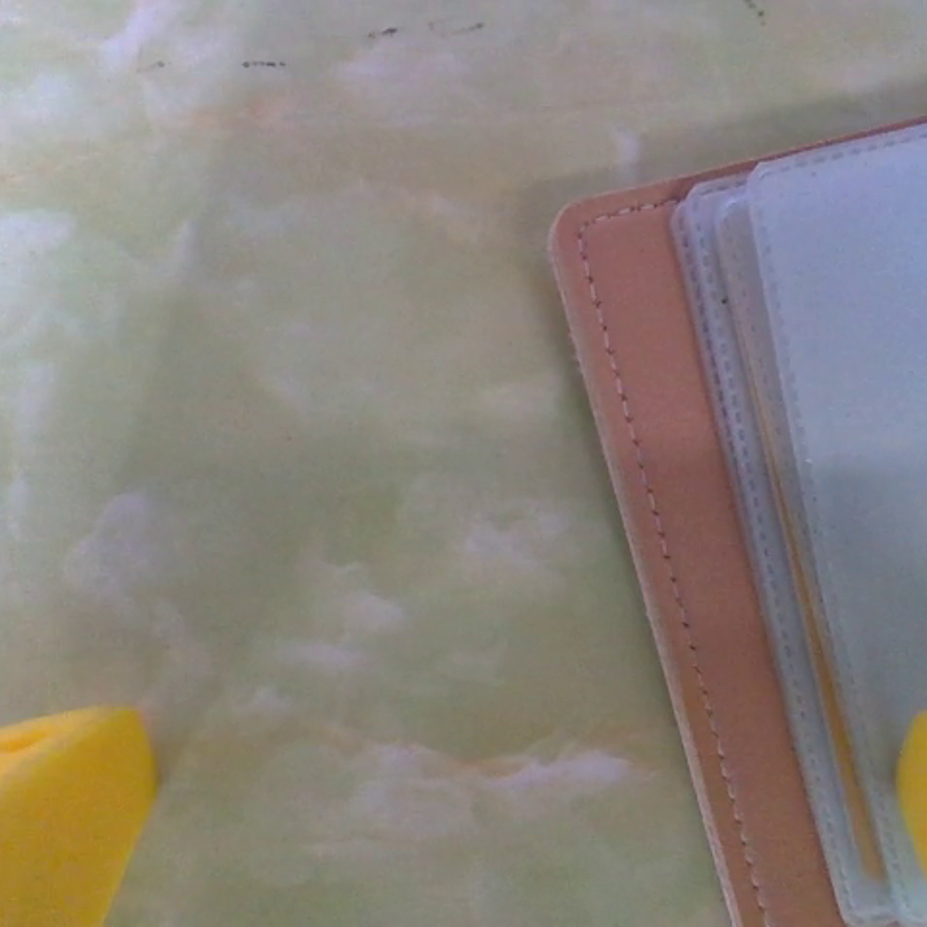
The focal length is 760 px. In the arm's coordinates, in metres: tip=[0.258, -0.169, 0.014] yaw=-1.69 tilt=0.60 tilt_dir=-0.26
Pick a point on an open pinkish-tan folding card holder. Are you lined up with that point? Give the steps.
Open pinkish-tan folding card holder: at (667, 582)
Spot straight below the gripper: (518, 694)
Gap right in the picture: about 0.019 m
Gap up in the picture: about 0.015 m
Picture right, in the arm's axes = (cos(yaw), sin(yaw)) = (cos(-1.69), sin(-1.69)) = (-0.119, -0.993)
Picture up, in the arm's axes = (-sin(yaw), cos(yaw)) = (0.993, -0.119)
Move = gap right * picture right + gap up * picture up = 0.019 * (-0.119, -0.993) + 0.015 * (0.993, -0.119) = (0.013, -0.021) m
New position = tip + move = (0.258, -0.169) + (0.013, -0.021) = (0.271, -0.190) m
Distance to move = sqrt(0.013^2 + (-0.021)^2) = 0.025 m
Lined up (within 0.02 m)? 0.025 >= 0.02, so no
